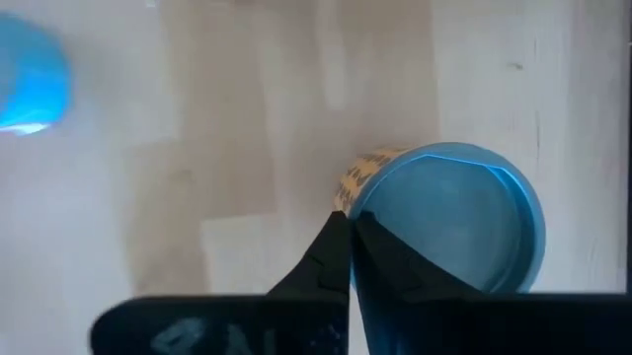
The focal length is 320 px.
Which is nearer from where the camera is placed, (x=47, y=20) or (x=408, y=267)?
(x=408, y=267)

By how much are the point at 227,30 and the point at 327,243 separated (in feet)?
0.450

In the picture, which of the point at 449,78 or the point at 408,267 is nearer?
the point at 408,267

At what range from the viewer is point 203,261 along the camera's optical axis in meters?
0.186

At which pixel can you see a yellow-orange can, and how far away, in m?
[443,217], 0.122 m

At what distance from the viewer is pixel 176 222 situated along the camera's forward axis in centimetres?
18.3

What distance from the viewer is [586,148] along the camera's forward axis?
0.550 feet

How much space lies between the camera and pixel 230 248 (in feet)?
0.603

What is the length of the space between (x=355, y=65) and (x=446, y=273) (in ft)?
0.421

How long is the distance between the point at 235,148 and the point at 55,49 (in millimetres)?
108

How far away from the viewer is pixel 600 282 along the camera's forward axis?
0.177 m

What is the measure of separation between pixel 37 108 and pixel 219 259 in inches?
4.77

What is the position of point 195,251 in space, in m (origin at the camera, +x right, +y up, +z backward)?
(-0.069, -0.045, -0.185)

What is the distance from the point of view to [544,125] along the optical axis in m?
0.167

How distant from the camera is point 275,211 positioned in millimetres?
180

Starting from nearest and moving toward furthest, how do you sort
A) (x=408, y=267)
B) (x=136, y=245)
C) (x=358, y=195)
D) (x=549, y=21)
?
(x=408, y=267) → (x=358, y=195) → (x=549, y=21) → (x=136, y=245)

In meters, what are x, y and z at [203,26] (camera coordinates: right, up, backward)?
(-0.058, 0.079, -0.167)

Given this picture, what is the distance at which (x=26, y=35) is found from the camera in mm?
156
